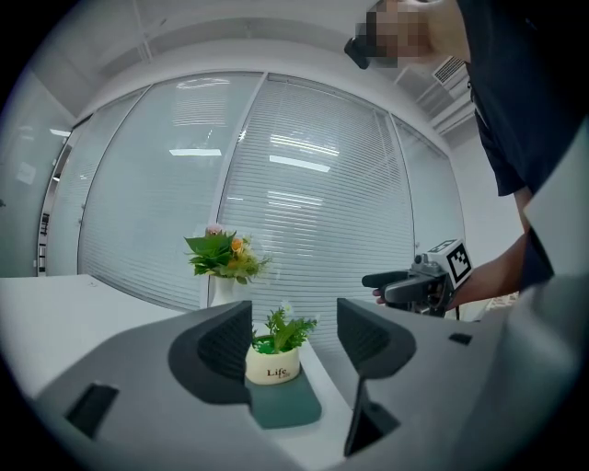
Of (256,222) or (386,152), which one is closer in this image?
(256,222)

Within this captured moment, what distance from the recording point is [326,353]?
493 millimetres

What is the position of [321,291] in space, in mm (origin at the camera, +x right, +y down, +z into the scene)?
(101, 224, 527)

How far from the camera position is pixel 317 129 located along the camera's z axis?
61.4 cm

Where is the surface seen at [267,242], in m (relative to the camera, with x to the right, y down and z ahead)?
(-0.110, 0.026, 0.511)

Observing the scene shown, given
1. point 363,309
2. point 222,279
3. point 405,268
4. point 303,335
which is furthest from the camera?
point 405,268

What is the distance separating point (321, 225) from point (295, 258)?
0.17 m

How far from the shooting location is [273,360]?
0.20m

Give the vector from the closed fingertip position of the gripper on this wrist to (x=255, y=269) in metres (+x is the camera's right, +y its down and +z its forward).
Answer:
(-0.111, 0.031, 0.223)

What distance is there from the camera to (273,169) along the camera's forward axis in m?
0.54

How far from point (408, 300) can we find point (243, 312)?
7.97 inches

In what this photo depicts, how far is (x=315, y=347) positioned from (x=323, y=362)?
0.10 m

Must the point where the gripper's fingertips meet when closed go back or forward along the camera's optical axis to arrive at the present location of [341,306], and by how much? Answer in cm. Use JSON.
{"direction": "back", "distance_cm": 2.7}

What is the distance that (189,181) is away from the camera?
1.506ft

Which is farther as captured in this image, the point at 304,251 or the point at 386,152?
the point at 386,152

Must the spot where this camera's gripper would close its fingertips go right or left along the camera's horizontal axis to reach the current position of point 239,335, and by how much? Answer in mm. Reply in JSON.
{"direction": "left", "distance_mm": 41}

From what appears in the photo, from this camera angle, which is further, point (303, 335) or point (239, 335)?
point (303, 335)

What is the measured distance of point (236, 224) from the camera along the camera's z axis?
19.32 inches

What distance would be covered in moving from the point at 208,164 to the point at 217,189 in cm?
13.2

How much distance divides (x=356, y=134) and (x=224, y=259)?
91.0 centimetres

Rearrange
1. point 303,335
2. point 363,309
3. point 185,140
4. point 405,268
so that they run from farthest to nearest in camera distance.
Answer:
point 405,268, point 185,140, point 303,335, point 363,309

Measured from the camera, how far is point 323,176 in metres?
0.59

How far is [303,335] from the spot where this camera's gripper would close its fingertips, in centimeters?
18.7

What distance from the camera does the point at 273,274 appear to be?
0.50 meters

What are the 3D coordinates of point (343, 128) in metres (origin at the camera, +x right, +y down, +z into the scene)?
(0.271, -0.617, 0.654)

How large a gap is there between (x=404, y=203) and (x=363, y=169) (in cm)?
31.5

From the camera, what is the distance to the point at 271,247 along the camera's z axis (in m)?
0.51
